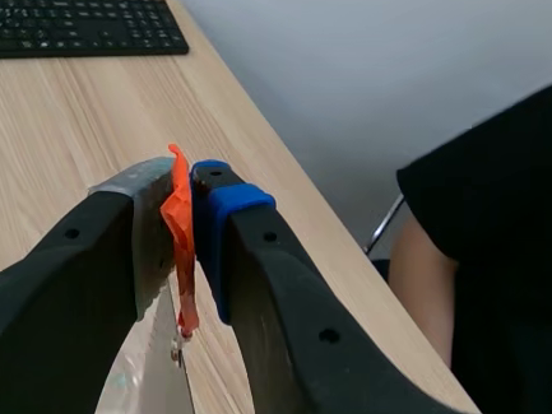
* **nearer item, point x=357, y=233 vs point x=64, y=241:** point x=64, y=241
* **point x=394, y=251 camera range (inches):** 27.4
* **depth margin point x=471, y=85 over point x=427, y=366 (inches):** 11.3
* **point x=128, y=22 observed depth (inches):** 24.8
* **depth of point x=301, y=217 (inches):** 21.9
